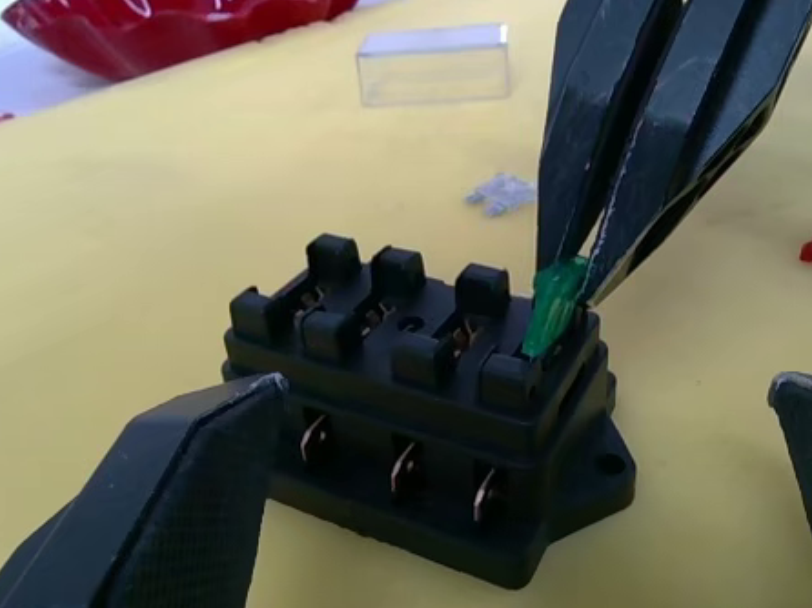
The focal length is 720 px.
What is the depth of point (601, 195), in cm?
11.8
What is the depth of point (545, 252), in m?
0.120
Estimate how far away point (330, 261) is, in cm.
14.2
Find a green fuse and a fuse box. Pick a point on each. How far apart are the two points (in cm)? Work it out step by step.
Green fuse: at (556, 308), depth ≈ 11.7 cm
Fuse box: at (426, 406), depth ≈ 11.9 cm
Gap in the image plane ≈ 2.7 cm
Depth gap = 11.9 - 11.7 = 0.2 cm
Straight-line distance = √(gap in the image plane² + depth gap²) = √(2.7² + 0.2²) = 2.7 cm
